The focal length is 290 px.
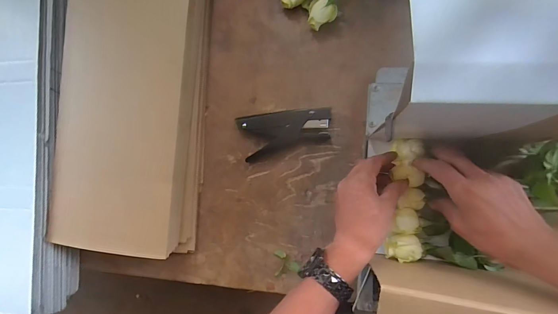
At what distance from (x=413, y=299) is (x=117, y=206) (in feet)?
1.405

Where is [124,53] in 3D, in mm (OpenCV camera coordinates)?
(-242, -162, 459)

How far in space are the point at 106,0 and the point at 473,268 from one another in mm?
649

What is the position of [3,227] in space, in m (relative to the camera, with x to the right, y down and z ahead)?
(-0.508, 0.131, 0.542)

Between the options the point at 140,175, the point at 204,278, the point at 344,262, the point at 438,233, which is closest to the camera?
the point at 344,262

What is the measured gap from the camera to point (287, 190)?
48.8 centimetres

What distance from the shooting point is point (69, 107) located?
474 mm

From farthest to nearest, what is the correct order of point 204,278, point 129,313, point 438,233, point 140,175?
point 129,313 > point 204,278 > point 140,175 > point 438,233

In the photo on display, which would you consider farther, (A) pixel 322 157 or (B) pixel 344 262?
(A) pixel 322 157

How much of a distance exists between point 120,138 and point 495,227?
1.666ft

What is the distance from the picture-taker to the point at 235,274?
495 millimetres

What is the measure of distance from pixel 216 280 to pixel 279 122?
28.7cm

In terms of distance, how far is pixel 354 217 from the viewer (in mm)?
348

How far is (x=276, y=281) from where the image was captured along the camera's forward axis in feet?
1.585

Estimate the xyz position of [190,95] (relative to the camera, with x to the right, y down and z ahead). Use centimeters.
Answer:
(-14.3, -9.9, 47.5)

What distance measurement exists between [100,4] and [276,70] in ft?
0.966

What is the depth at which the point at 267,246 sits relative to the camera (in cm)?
48.9

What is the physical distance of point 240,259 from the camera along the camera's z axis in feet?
1.620

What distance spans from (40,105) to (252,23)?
375 millimetres

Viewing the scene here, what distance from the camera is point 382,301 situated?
289mm

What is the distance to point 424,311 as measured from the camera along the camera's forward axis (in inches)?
11.18

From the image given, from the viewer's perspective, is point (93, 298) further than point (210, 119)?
Yes

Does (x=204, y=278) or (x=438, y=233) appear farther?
(x=204, y=278)
